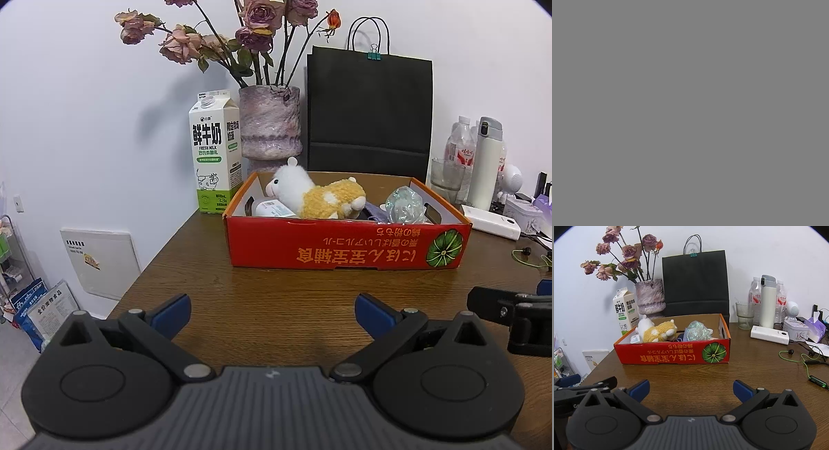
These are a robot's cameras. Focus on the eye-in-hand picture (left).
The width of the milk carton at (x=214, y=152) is 9.3 cm.
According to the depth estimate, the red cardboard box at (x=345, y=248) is 30.0 cm from the camera.
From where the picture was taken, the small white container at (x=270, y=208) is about 33.4 cm away.
